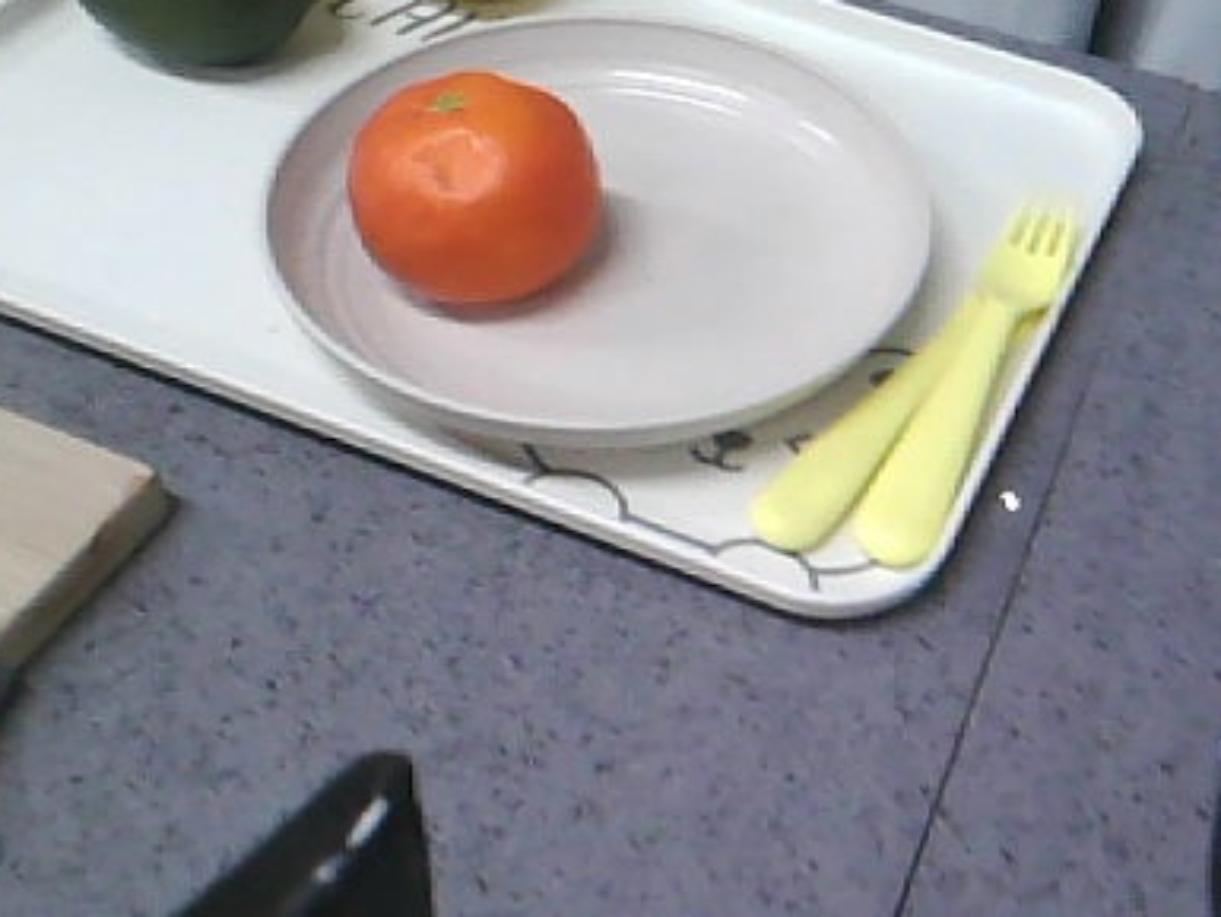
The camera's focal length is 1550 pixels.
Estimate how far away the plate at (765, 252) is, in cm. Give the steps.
Real size ≈ 20.0 cm
Edge pixels: (267, 233), (930, 233)
Size in the image = 930 - 267 = 663 px
Depth = focal length × real size / size in the image = 1550 × 20.0 / 663 = 46.8 cm
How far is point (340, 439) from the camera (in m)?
0.427
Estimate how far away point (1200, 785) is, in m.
0.374
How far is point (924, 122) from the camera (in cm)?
56.8
